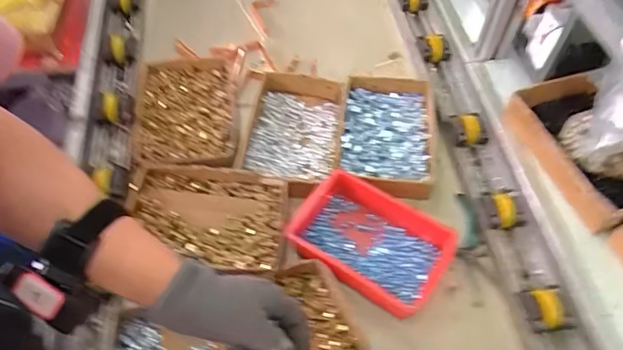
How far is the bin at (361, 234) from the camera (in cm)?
68.4
